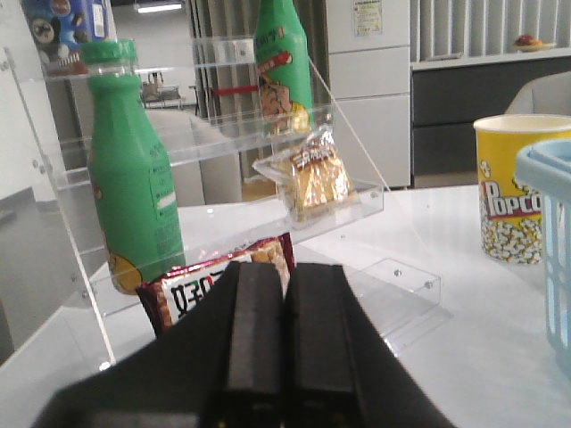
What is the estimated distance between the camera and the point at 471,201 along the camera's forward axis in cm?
83.1

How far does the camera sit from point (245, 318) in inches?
3.51

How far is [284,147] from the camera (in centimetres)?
52.5

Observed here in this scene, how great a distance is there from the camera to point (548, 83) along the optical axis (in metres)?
1.58

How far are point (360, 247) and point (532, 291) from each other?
24.0 centimetres

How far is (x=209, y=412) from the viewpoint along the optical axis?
0.06 meters

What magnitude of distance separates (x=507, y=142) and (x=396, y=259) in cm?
21.4

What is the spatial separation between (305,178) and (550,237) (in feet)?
0.78

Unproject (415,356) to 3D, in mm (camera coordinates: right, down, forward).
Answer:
(124, 156, 423)

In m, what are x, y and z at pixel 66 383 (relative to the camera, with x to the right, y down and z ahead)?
(-0.213, 0.184, 0.427)

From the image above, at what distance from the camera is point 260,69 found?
0.53m

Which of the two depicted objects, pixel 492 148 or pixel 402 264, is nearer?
pixel 492 148

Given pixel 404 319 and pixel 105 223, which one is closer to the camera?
pixel 105 223

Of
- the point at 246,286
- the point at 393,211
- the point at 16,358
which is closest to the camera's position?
the point at 246,286

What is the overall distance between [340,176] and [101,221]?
0.873 feet

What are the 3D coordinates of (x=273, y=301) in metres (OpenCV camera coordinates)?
(-0.003, 0.024, 0.098)

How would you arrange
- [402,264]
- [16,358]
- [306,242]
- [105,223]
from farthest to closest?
[306,242] > [402,264] > [16,358] > [105,223]

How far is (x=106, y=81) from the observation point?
339mm

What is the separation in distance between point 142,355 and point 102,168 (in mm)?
306

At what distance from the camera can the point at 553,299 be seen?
0.38m

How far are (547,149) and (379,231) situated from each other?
37.2 centimetres

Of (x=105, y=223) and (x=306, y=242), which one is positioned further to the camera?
(x=306, y=242)

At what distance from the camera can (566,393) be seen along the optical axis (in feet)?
1.18
